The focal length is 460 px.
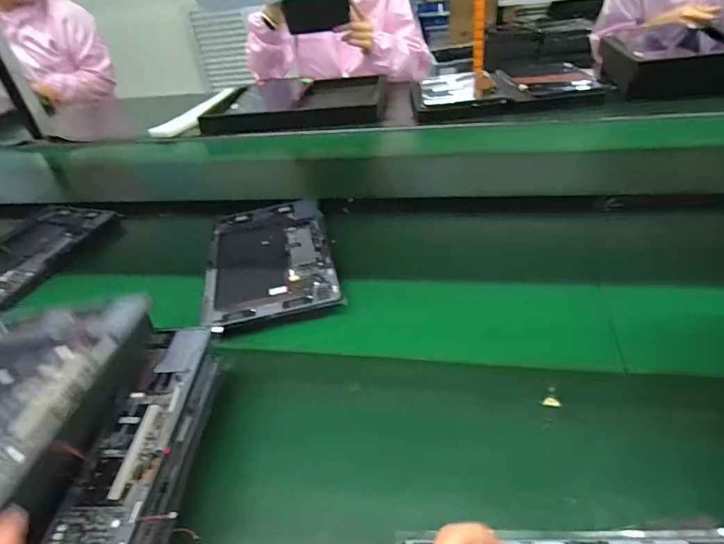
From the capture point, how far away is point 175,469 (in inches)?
14.01

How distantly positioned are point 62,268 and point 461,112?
0.800m

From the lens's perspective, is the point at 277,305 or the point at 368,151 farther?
the point at 368,151

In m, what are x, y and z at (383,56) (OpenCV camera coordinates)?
(0.056, -0.554, 1.196)

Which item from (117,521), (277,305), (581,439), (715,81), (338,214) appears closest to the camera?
(117,521)

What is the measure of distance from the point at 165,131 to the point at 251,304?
76.6 centimetres

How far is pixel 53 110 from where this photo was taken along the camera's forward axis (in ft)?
5.575

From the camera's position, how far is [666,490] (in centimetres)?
35.9

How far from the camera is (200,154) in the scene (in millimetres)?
1166

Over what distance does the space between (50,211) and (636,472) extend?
94.0cm

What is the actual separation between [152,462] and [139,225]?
23.95 inches

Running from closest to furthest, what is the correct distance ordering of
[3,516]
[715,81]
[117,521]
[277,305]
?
[3,516] → [117,521] → [277,305] → [715,81]

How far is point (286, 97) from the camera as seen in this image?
50.16 inches

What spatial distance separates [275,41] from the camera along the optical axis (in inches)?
46.35

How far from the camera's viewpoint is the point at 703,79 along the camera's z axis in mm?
1061

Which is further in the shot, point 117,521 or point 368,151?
point 368,151

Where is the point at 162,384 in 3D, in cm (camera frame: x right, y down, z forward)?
(-16.6, 9.4, 38.8)

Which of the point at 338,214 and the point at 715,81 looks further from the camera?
the point at 715,81

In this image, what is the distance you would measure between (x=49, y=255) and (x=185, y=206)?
23.9 cm

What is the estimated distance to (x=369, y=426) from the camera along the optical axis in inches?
16.95

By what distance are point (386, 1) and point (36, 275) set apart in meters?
1.067

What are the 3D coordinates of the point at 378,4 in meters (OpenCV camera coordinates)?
(0.044, -0.714, 1.242)

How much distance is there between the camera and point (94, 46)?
1.725m
